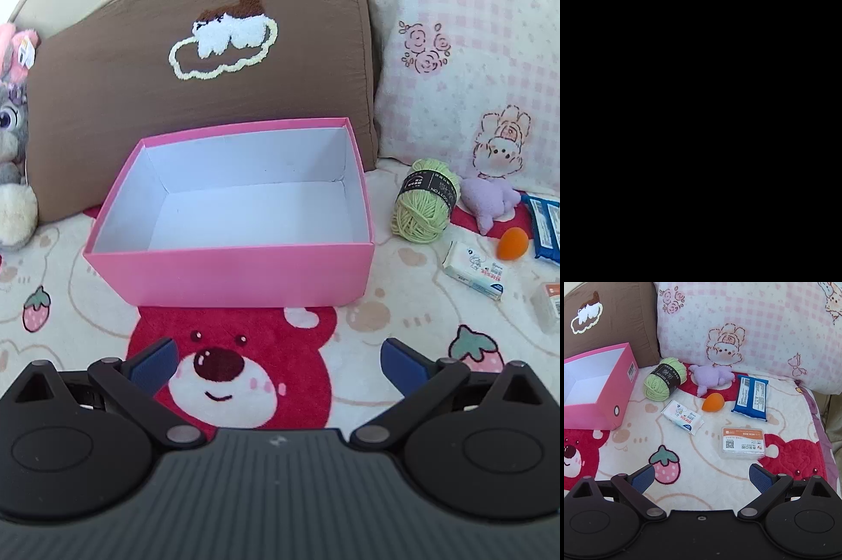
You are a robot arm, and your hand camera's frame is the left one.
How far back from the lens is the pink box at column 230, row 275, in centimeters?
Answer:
It's about 30.4 centimeters away.
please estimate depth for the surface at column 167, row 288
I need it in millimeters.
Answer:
Roughly 331 millimeters from the viewpoint.
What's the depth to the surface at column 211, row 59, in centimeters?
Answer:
Approximately 34.0 centimeters.
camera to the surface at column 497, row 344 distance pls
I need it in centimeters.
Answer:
That's 29.3 centimeters.
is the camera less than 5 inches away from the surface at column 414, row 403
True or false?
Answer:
True
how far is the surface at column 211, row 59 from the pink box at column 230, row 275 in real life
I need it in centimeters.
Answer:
28.7 centimeters
